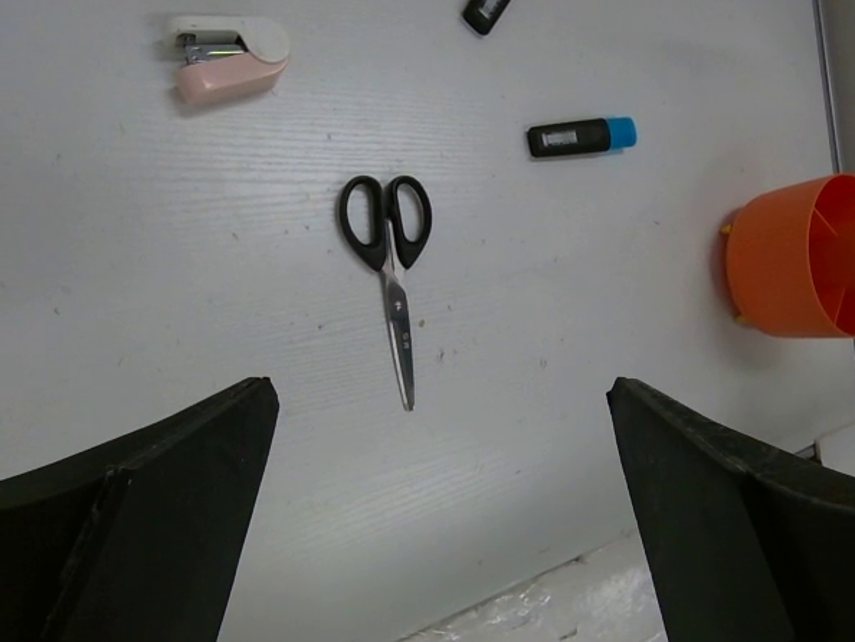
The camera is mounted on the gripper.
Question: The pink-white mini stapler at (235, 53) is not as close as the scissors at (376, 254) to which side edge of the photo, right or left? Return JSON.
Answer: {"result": "right"}

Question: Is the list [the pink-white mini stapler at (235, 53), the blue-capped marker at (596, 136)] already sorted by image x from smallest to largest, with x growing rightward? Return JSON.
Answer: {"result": "yes"}

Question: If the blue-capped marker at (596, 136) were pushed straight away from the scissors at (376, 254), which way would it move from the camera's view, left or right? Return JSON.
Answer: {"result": "right"}

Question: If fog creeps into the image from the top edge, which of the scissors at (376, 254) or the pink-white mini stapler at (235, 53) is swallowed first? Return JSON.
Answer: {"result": "the pink-white mini stapler"}

